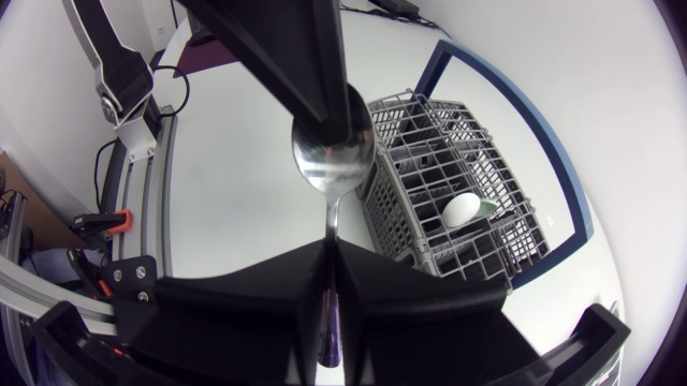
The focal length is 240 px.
Q: Estimate depth: the spoon @ (334,156).
A. 15.8 cm B. 6.1 cm C. 9.8 cm
A: C.
Q: Find the distance between the white-bowled utensil @ (464,207) and the camera.
A. 26.9 cm B. 77.8 cm C. 15.8 cm D. 45.7 cm
A: C.
Q: depth from camera for the spot at (502,55)
A. 114.0 cm B. 232.1 cm C. 56.0 cm
A: C.
